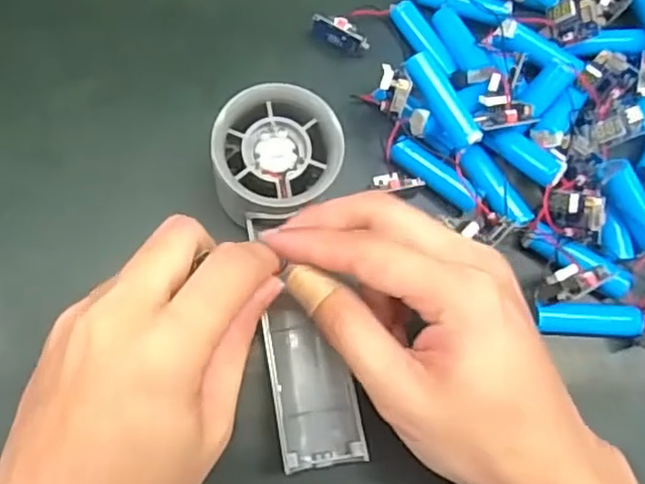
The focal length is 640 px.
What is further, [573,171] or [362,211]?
[573,171]

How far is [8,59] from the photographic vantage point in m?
0.329

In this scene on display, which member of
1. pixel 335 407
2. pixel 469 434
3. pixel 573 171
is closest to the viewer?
pixel 469 434

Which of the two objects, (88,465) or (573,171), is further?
(573,171)

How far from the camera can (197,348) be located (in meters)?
0.203

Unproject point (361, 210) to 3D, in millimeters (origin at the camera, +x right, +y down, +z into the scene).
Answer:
(15, -13, 258)

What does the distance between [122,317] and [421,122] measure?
7.16 inches

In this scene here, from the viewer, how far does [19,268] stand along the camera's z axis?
0.983ft

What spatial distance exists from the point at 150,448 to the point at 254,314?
64 mm

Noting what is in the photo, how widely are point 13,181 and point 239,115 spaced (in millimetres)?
129

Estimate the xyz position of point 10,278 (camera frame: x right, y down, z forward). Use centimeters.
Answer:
(-15.0, 1.8, 29.8)

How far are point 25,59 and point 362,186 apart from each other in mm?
198

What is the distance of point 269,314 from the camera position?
0.288 metres

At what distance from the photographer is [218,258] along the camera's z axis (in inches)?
8.55

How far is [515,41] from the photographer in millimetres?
337

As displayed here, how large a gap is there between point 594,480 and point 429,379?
67mm

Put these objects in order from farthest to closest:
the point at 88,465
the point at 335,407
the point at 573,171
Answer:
the point at 573,171 → the point at 335,407 → the point at 88,465

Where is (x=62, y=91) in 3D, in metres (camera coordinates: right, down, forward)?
(-0.143, -0.082, 0.331)

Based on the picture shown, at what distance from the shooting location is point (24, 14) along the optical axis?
1.099 ft

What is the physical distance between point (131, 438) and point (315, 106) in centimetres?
15.8

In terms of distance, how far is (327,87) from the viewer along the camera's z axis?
336 mm

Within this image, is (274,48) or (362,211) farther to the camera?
(274,48)

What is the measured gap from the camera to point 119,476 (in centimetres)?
19.5
